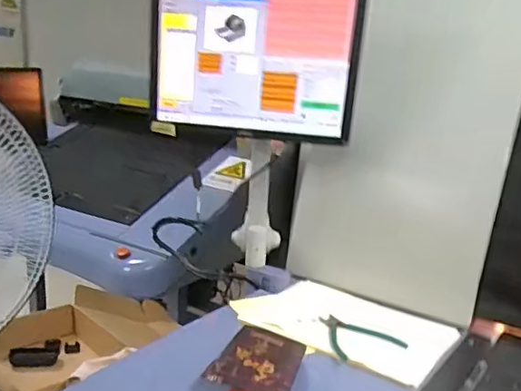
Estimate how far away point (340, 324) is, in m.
0.91
